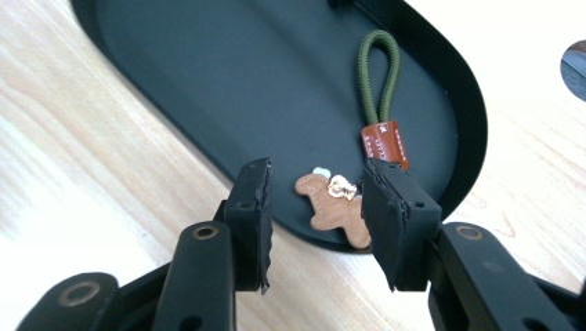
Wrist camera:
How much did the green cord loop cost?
Can't tell from the photo
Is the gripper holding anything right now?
Its jaws are open on either side of a brown animal-shaped piece, but I can't tell for sure whether they're touching it.
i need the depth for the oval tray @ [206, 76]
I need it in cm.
20.9
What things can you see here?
A dark tray, a green cord loop with a brown tab, a brown animal-shaped charm and gripper fingers
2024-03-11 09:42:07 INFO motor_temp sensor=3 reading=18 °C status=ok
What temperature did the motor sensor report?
18 °C
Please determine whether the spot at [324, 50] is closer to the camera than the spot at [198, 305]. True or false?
false
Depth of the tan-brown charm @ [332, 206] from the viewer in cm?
19.0
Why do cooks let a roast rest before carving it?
Resting helps the meat hold on to its juices, so less runs out when it's sliced.
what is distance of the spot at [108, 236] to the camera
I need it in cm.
19.4
